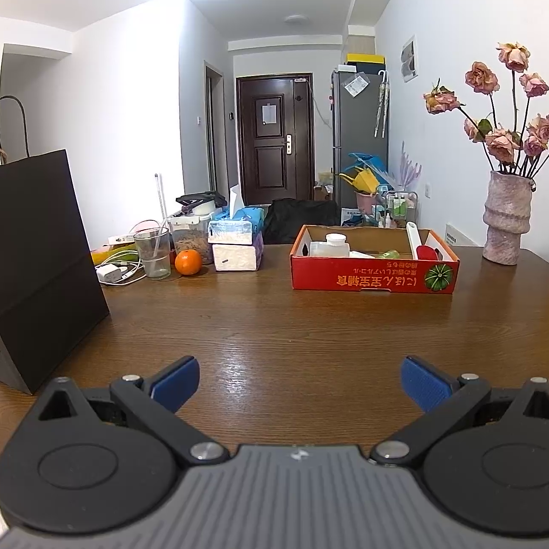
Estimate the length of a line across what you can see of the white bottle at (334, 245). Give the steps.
Actual size ~ 8.1 cm
Edge pixels: (310, 245), (348, 245)
Size in pixels = 348 - 310 = 38 px
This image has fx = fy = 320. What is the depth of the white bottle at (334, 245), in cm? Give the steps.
Distance = focal length * actual size / size in pixels = 320 * 8.1 / 38 = 68.2 cm
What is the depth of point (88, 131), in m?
2.451
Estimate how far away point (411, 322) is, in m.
0.500
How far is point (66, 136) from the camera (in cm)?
245.6
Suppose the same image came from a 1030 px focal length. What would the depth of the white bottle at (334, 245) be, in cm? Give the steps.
Distance = focal length * actual size / size in pixels = 1030 * 8.1 / 38 = 219.6 cm
